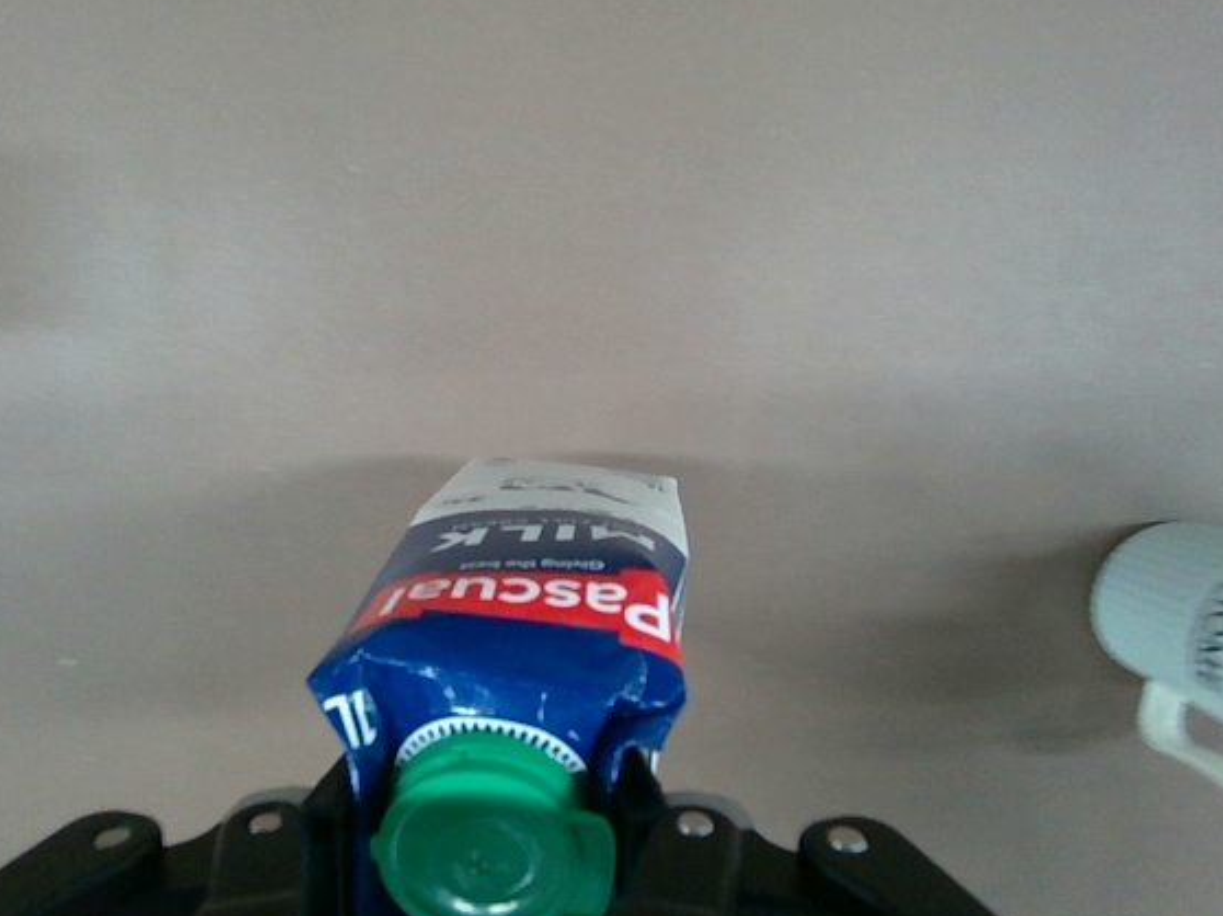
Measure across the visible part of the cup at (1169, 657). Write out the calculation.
Actual span ≈ 10.6 cm
Opposite edges: (1169, 522), (1169, 754)
Apparent span = 754 - 522 = 232 px
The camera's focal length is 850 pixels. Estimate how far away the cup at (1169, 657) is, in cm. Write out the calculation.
Distance = focal length × actual span / apparent span = 850 × 10.6 / 232 = 38.8 cm
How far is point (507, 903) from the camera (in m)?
0.126
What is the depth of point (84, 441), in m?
0.381
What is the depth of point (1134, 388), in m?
0.392
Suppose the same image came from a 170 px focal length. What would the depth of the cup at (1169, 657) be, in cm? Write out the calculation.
Distance = focal length × actual span / apparent span = 170 × 10.6 / 232 = 7.8 cm
